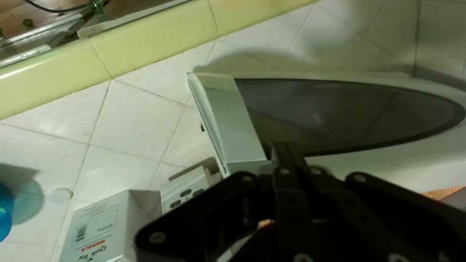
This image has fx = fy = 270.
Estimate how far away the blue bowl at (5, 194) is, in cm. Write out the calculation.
Physical span ≈ 6.8 cm
Edges: (6, 187), (6, 236)
Span in the image = 236 - 187 = 49 px
Depth = focal length · physical span / span in the image = 270 · 6.8 / 49 = 37.5 cm
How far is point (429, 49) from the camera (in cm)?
45.7
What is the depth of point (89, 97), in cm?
35.8
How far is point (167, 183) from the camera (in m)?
0.43
